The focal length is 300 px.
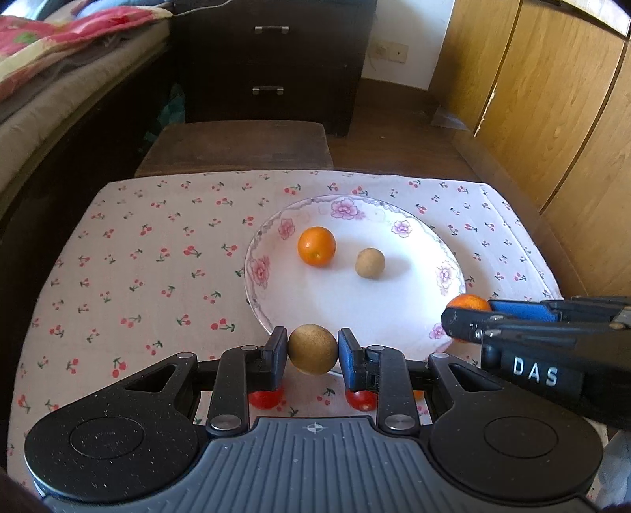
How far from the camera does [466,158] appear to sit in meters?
0.966

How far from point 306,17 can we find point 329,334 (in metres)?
0.840

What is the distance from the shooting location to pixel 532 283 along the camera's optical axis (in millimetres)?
281

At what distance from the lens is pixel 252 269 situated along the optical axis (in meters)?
0.223

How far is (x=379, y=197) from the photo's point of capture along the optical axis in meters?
0.348

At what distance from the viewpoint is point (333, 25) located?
0.616 metres

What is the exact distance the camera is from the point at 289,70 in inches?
28.36

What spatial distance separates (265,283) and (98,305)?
15.7 centimetres

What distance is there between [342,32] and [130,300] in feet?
2.750

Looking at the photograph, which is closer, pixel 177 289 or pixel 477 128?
pixel 177 289

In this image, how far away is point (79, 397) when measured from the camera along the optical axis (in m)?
0.158

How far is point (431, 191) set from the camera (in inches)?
14.41

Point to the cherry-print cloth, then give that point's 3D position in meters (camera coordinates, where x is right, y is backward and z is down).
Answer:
(138, 276), at (-0.162, -0.238, 0.009)

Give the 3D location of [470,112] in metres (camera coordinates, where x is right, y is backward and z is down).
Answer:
(0.585, -0.888, -0.580)

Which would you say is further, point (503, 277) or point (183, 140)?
point (183, 140)

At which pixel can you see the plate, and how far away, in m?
[256, 272], 0.227 m

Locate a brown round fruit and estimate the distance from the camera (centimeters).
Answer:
[312,348], 13.7 centimeters

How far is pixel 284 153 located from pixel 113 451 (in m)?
0.398

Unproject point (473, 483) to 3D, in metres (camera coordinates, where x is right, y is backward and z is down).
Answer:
(0.030, -0.038, 0.040)

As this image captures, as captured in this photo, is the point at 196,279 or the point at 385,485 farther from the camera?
the point at 196,279
